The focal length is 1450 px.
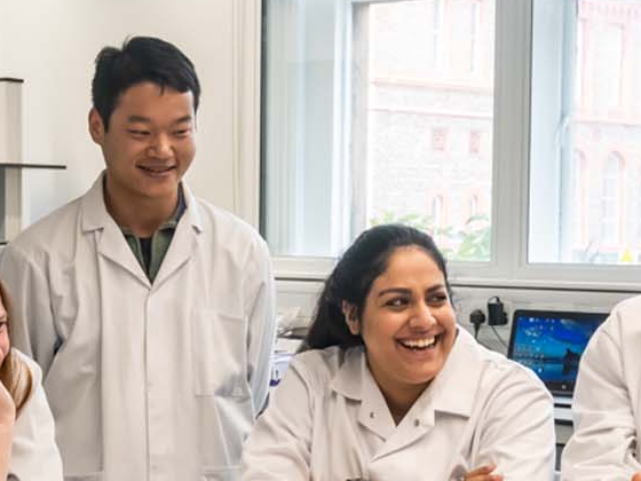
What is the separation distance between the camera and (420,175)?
5764mm

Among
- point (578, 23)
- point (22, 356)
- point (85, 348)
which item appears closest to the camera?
point (22, 356)

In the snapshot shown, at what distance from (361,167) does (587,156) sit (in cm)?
95

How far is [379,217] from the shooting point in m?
5.85

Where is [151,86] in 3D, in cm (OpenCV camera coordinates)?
(-34, -31, 292)

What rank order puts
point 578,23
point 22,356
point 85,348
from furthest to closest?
point 578,23
point 85,348
point 22,356

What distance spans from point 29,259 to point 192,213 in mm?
367

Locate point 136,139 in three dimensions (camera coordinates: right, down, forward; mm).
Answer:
(-375, -207, 2951)

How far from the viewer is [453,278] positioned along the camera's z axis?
548 centimetres

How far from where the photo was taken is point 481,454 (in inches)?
103

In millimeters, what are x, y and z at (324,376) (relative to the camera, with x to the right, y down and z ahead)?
(5, 253, 2712)

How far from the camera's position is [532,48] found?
17.6 feet

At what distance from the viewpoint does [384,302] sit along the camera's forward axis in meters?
2.61

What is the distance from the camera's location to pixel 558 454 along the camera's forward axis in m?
4.43

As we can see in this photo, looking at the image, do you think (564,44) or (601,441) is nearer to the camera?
(601,441)

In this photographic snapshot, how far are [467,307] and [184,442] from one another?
252cm

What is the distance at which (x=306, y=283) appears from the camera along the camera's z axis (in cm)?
586

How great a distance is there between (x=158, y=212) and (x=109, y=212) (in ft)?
0.36

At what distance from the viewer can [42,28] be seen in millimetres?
6368

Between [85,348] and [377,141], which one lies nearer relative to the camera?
[85,348]

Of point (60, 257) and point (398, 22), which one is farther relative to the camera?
point (398, 22)

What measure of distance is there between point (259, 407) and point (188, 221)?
0.52 metres

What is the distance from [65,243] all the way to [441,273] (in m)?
0.85
